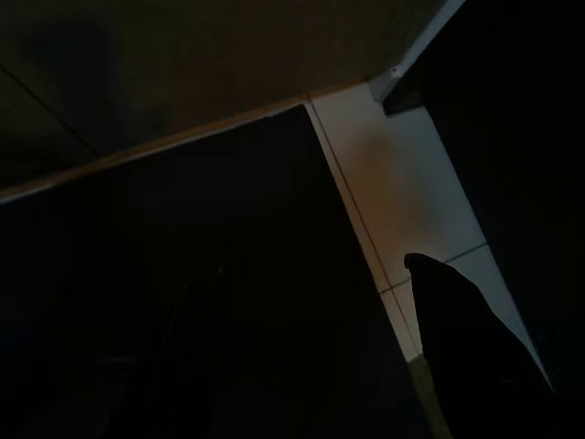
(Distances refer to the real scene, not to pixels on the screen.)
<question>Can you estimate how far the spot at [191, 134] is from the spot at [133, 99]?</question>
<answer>17.7 cm</answer>
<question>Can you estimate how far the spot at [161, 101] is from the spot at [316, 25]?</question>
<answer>25.3 cm</answer>
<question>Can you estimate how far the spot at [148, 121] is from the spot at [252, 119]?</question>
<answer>20.6 cm</answer>
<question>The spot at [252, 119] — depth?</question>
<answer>72.8 cm</answer>
